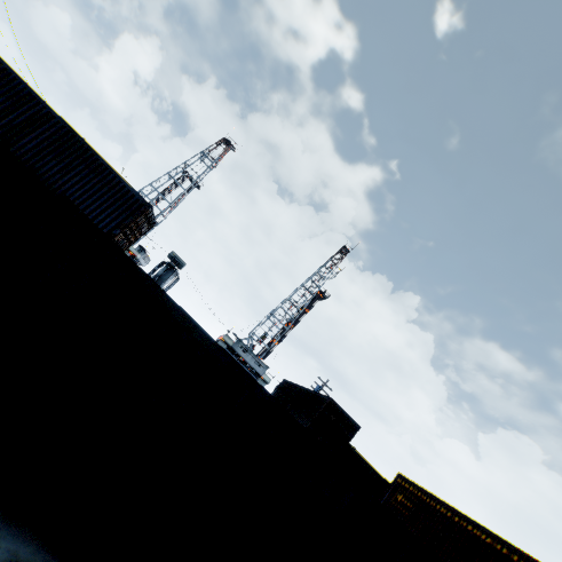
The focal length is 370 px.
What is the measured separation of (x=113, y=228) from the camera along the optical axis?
56.9 ft

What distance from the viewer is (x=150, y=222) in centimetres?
1951

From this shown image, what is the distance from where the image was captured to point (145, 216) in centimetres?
1846

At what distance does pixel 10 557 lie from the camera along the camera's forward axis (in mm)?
3708

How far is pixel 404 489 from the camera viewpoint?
22827mm

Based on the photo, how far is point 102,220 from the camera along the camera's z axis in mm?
17284

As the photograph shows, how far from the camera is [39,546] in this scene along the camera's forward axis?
4117 millimetres

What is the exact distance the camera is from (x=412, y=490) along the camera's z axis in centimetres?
2222

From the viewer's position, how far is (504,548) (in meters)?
15.6
